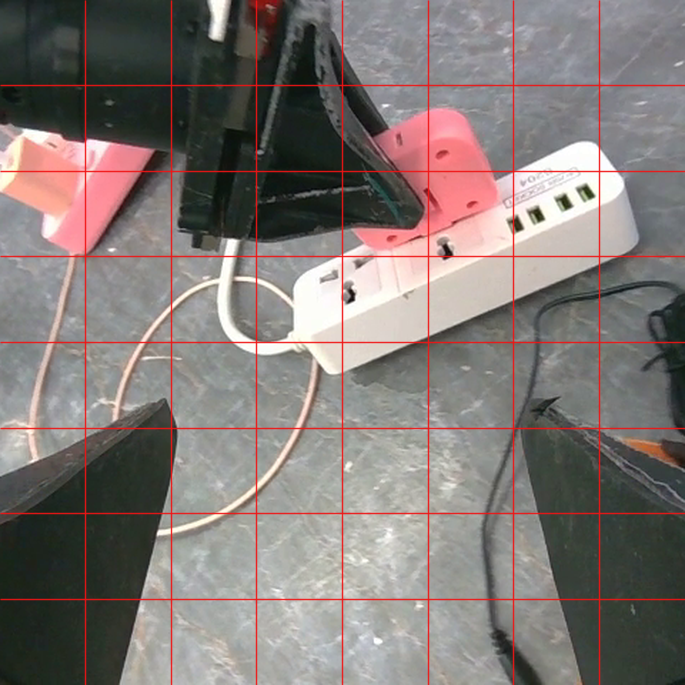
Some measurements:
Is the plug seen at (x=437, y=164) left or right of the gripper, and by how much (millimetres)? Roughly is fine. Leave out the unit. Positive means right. 35
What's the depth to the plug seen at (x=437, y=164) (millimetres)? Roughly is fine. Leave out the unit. 249
